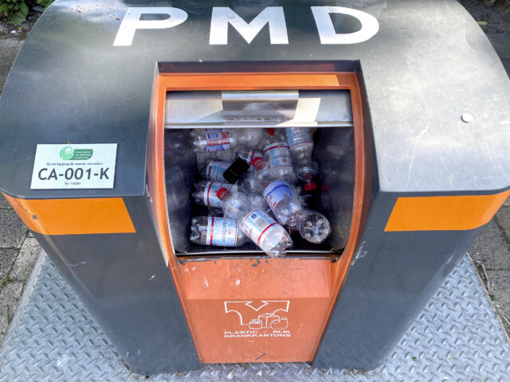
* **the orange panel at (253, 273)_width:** 18.4 inches.
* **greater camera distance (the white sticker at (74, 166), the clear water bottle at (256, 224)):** The clear water bottle.
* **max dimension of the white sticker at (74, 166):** 6.3 inches.
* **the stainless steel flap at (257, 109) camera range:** 41.2 inches.
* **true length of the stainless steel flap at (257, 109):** 15.8 inches.
